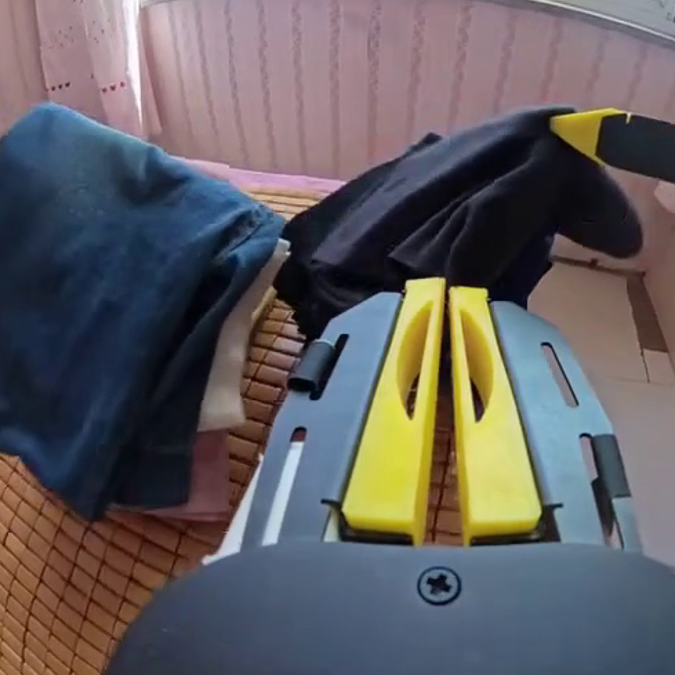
1. Estimate the camera's range to pixel (425, 559). In inches, please. Return JSON.
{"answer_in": 2.1}
2. Estimate the distance from the camera to pixel (322, 521). In inches, please. Return JSON.
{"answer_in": 2.6}
3. Depth estimate for pixel (300, 534), please. In inches, please. Return JSON.
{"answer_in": 2.6}
4. What's the depth to pixel (305, 516), in inches? Return JSON.
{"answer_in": 2.7}
5. How far off is pixel (461, 576) from whoever took this picture, in inches? Return JSON.
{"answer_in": 2.0}
